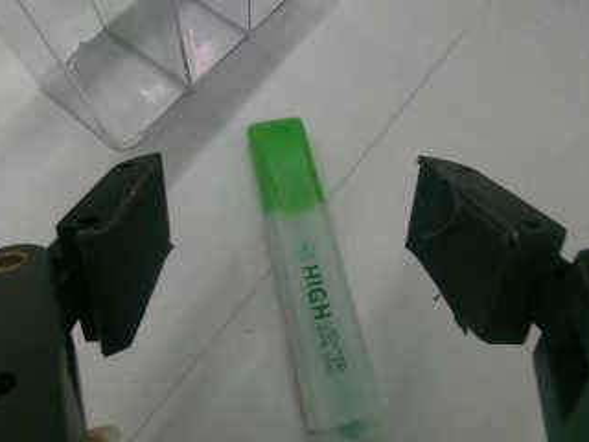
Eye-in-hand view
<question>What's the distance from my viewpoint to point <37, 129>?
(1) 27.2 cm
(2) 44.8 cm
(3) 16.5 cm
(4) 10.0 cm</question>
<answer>3</answer>
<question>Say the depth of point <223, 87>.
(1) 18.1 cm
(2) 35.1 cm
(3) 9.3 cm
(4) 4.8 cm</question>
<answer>1</answer>
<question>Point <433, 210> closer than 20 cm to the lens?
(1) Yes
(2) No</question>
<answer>1</answer>
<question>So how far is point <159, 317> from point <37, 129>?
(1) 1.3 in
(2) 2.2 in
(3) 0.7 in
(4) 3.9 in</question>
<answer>4</answer>
